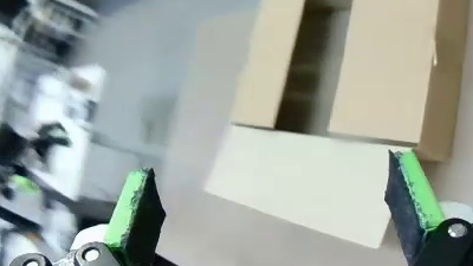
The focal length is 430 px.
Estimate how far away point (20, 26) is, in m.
4.551
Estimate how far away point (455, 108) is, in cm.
53.7
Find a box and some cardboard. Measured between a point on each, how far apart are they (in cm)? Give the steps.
Box: at (357, 51), depth ≈ 56.1 cm
Cardboard: at (318, 183), depth ≈ 55.0 cm
Offset in the image plane ≈ 18.2 cm
Depth offset = 56.1 − 55.0 = 1.1 cm
Total distance = √(offset in the image plane² + depth offset²) = √(18.2² + 1.1²) = 18.2 cm
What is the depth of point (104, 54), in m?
3.959
